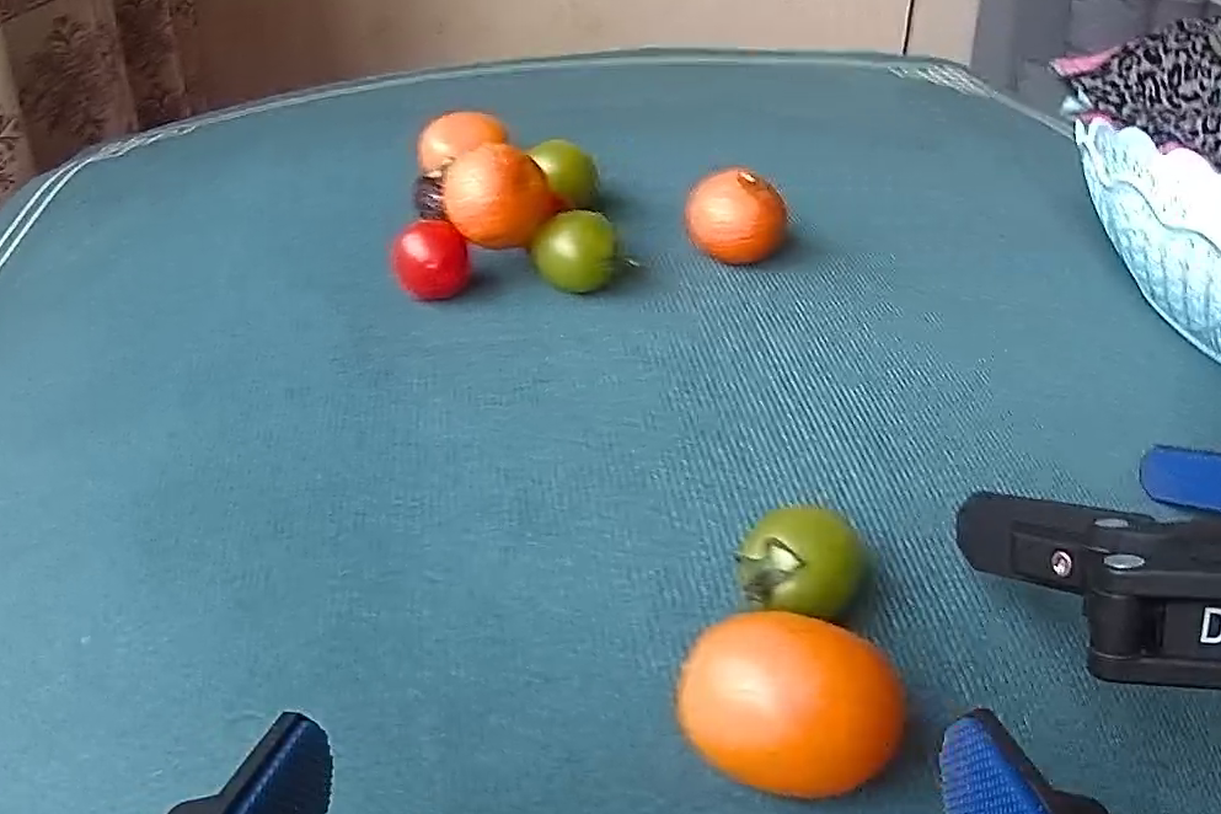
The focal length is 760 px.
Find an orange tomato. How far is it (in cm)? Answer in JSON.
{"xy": [791, 702], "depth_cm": 12.9}
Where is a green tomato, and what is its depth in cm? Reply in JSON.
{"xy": [803, 558], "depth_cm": 16.4}
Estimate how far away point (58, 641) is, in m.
0.153
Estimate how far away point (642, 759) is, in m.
0.148
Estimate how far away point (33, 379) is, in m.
0.225
